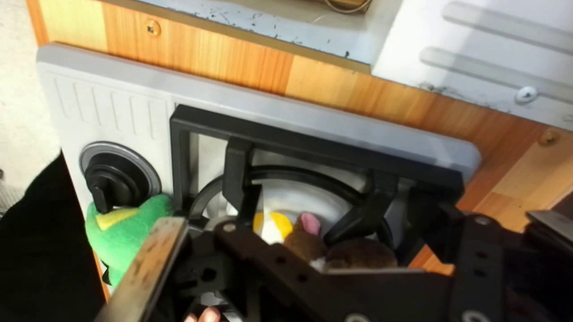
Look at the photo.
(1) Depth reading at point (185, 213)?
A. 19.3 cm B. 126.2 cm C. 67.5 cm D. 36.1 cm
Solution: A
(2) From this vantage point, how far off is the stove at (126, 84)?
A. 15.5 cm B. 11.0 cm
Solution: A
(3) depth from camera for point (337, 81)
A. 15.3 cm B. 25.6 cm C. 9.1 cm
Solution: A
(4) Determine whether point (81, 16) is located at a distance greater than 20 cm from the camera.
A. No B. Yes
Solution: A
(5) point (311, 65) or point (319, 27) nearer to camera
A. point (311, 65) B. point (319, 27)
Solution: A
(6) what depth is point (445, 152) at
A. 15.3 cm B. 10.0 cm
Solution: A
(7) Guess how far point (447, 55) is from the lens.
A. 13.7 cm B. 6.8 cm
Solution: A
